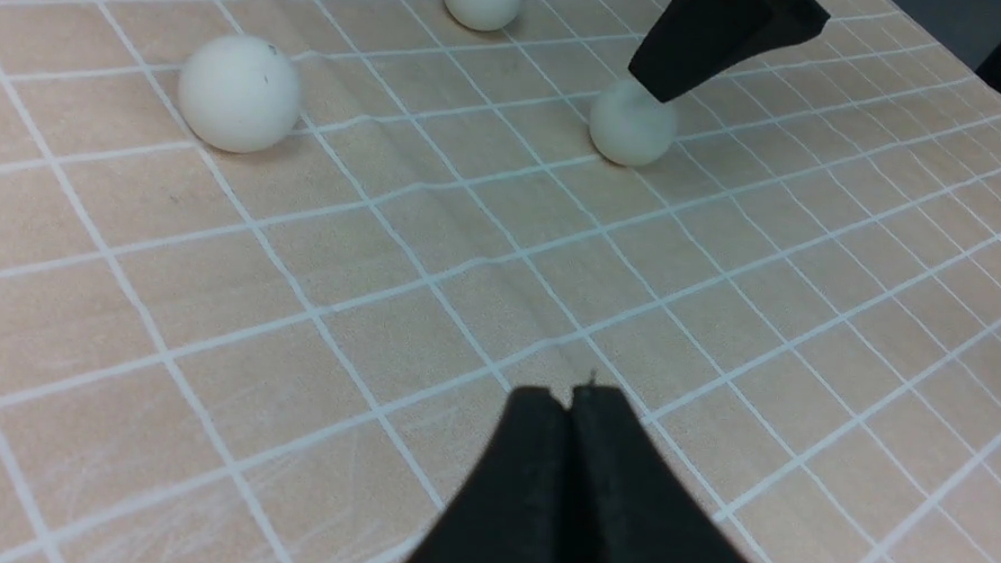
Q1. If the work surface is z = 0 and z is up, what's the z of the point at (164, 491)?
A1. 0 millimetres.

